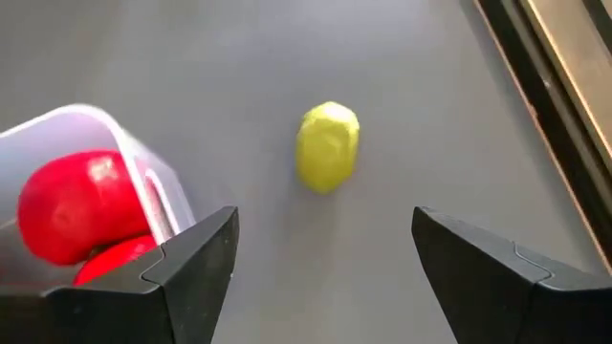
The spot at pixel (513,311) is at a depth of 0.063 metres.
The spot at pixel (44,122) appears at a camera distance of 0.150 metres.
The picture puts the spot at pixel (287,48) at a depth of 0.241 metres.
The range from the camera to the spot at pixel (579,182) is 0.222 metres.
